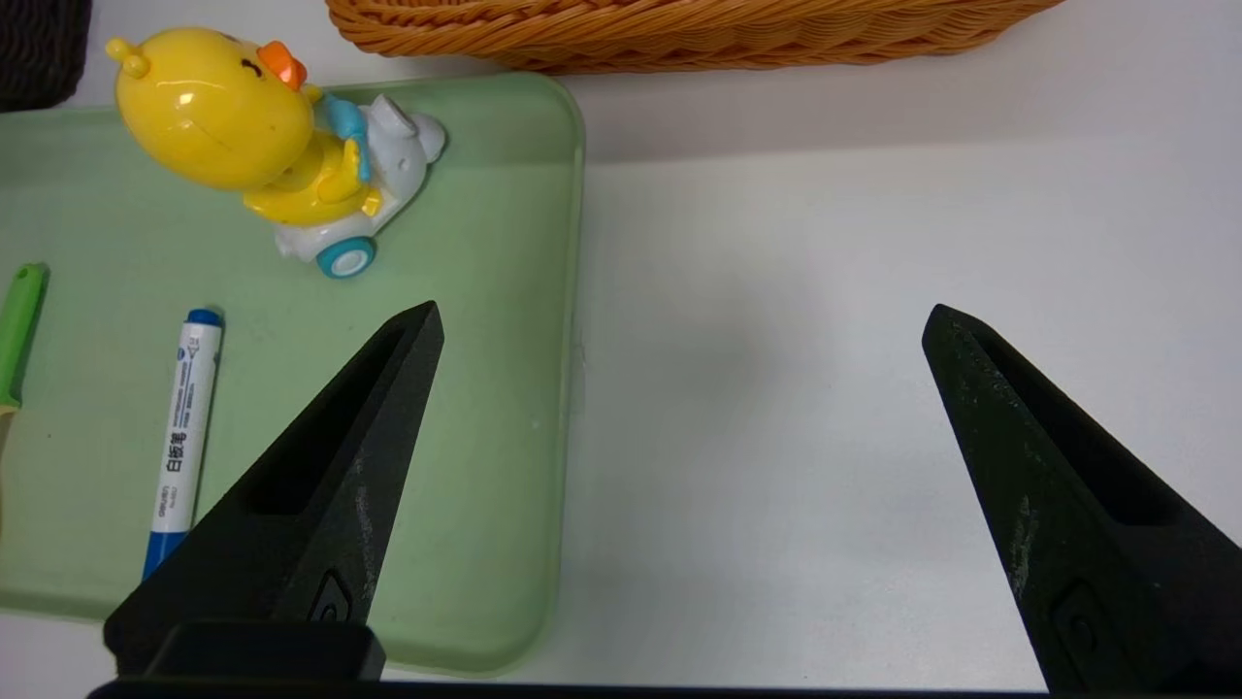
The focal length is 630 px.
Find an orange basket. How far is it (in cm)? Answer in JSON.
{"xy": [540, 35], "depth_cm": 21.2}
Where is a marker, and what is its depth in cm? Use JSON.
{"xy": [200, 331], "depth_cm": 30.1}
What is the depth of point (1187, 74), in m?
0.255
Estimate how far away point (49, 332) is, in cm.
33.7
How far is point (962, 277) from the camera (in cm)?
25.5
